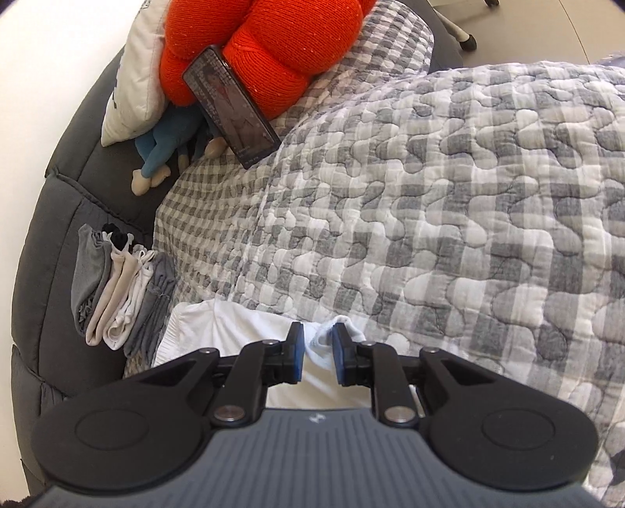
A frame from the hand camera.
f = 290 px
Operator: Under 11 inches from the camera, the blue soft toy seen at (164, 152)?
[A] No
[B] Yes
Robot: A
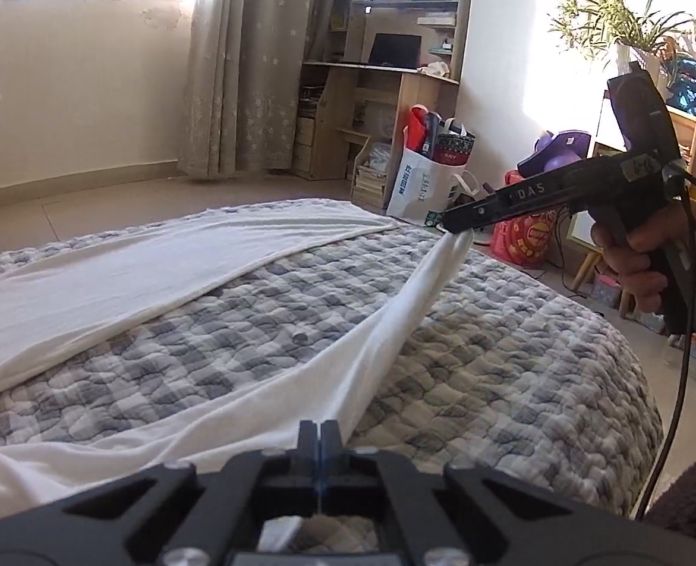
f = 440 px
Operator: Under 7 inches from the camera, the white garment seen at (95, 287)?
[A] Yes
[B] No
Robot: B
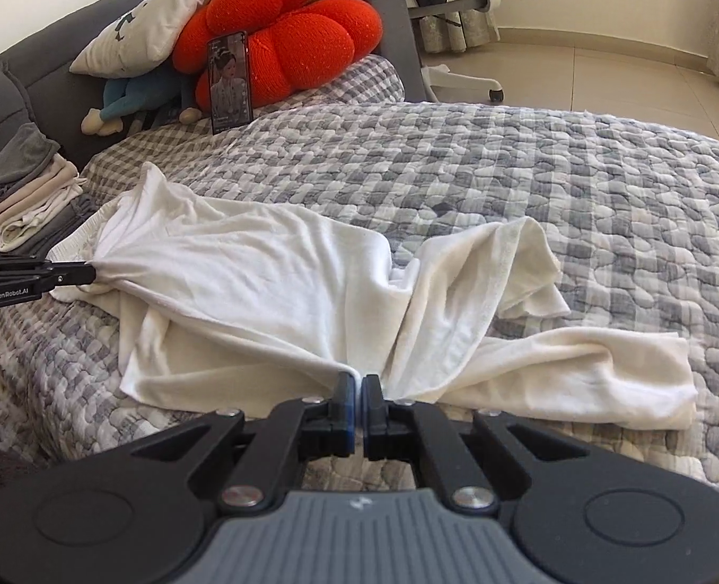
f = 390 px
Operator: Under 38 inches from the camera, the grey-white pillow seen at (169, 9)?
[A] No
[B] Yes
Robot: B
